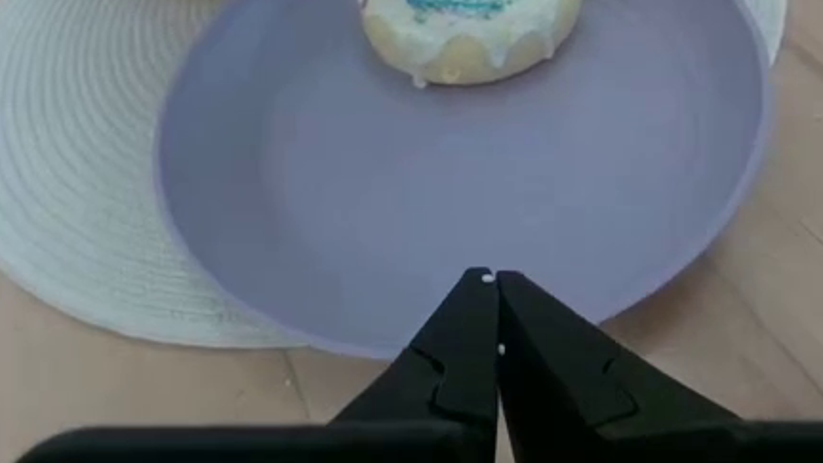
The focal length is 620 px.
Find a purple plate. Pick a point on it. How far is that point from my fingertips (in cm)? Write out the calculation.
Where the fingertips would meet: pixel (493, 293), depth ≈ 10.9 cm
Purple plate: pixel (587, 166), depth ≈ 19.4 cm
Forward = object depth - fingertip depth = 19.4 - 10.9 = 8.5 cm
Right of the fingertips ≈ 3.8 cm
Down from the fingertips ≈ -2.5 cm
Straight-line distance = √(forward² + right² + down²) = √(8.5² + 3.8² + (-2.5)²) = 9.6 cm
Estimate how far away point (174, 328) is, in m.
0.189
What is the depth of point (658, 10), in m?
0.221
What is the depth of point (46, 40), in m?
0.287
